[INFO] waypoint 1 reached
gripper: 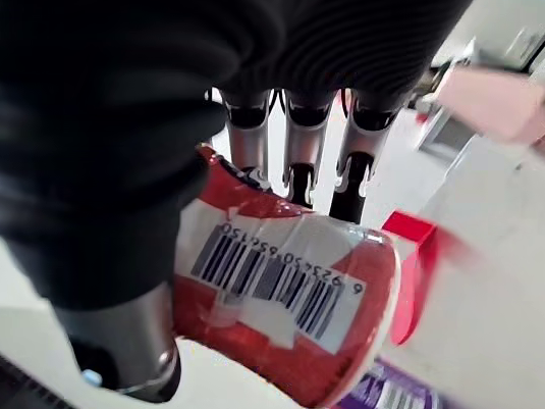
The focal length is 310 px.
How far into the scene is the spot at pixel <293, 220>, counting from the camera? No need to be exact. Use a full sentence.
The camera sees the spot at pixel <293, 220> at a depth of 102 millimetres.
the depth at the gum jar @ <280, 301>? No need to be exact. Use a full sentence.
From the viewpoint of this photo, the gum jar @ <280, 301> is 91 millimetres away.
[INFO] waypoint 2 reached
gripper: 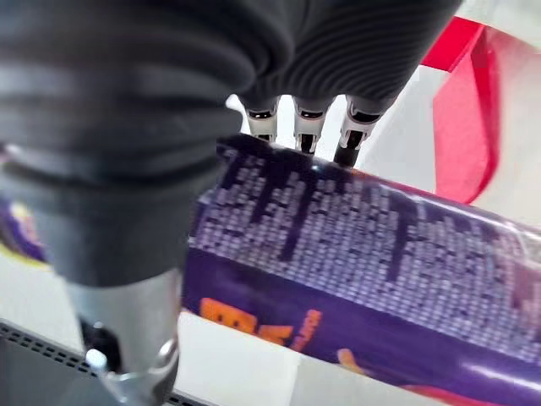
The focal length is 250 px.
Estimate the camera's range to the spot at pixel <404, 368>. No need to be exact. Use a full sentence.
Relative to the camera, the spot at pixel <404, 368> sits at a depth of 82 millimetres.
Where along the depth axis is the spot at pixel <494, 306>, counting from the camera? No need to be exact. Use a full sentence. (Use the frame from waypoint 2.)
The distance from the camera to the spot at pixel <494, 306> is 81 millimetres.
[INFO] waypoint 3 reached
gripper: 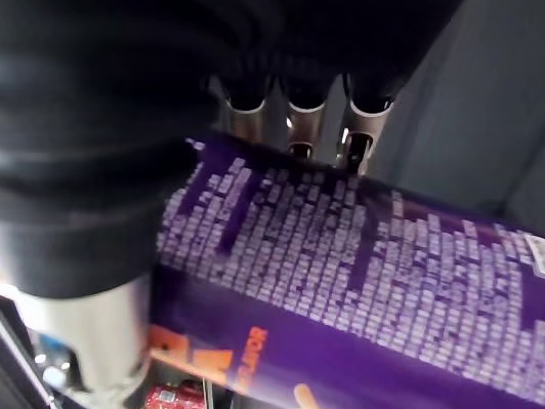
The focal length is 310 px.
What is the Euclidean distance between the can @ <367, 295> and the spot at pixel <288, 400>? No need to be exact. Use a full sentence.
The straight-line distance between the can @ <367, 295> and the spot at pixel <288, 400> is 36 millimetres.
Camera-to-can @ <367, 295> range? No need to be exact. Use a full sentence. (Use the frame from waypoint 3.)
The distance from the camera to the can @ <367, 295> is 87 millimetres.
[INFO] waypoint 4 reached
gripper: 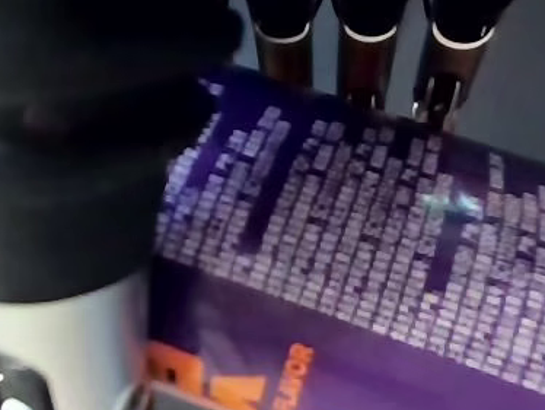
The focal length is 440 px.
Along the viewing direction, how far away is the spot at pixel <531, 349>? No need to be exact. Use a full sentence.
The z-distance from the camera to the spot at pixel <531, 349> is 80 millimetres.
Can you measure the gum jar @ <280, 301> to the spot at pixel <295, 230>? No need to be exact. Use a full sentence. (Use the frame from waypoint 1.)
The Euclidean distance from the gum jar @ <280, 301> to the spot at pixel <295, 230> measures 23 millimetres.
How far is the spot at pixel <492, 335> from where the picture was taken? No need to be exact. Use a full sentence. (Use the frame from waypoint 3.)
The camera is separated from the spot at pixel <492, 335> by 86 millimetres.
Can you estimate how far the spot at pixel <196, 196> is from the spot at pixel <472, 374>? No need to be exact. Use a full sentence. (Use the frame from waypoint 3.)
The segment joining the spot at pixel <472, 374> and the spot at pixel <196, 196> has a length of 87 millimetres.
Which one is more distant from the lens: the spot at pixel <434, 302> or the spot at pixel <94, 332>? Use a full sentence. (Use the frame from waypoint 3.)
Of the two, the spot at pixel <434, 302> and the spot at pixel <94, 332>, the farther is the spot at pixel <434, 302>.
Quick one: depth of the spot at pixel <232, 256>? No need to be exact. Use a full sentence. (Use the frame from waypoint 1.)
Relative to the camera, the spot at pixel <232, 256> sits at a depth of 96 millimetres.
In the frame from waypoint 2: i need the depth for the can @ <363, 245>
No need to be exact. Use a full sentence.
The can @ <363, 245> has a depth from the camera of 88 millimetres.
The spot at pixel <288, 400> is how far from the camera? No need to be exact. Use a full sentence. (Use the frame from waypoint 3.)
The spot at pixel <288, 400> appears at a camera distance of 84 millimetres.
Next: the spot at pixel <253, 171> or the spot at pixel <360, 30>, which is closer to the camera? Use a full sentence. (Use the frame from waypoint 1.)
Between the spot at pixel <360, 30> and the spot at pixel <253, 171>, the nearer to the camera turns out to be the spot at pixel <360, 30>.
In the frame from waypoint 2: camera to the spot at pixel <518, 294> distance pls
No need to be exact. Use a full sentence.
Measured from the camera, the spot at pixel <518, 294> is 83 millimetres away.
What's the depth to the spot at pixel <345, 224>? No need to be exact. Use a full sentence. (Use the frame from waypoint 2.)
The distance from the camera to the spot at pixel <345, 224> is 91 millimetres.
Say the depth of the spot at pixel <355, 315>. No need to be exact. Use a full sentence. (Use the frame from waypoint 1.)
The distance between the lens and the spot at pixel <355, 315> is 88 millimetres.
